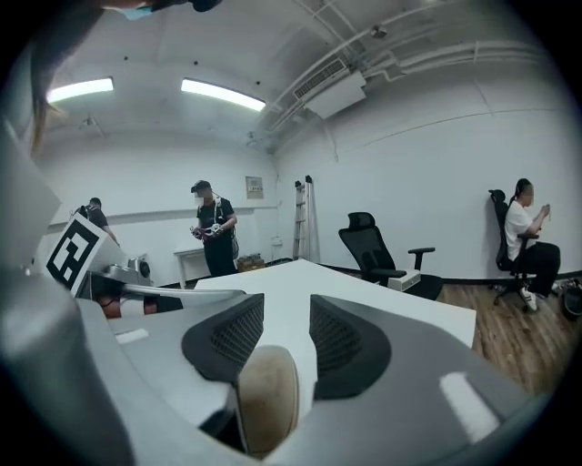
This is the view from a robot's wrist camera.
### Give a pixel on a black office chair, and its distance along the optical axis in meters.
(377, 250), 1.08m

### Has the surface at (160, 207) got more than 3m of space between it and the camera?
No

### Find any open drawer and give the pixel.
I don't see any open drawer in this image.

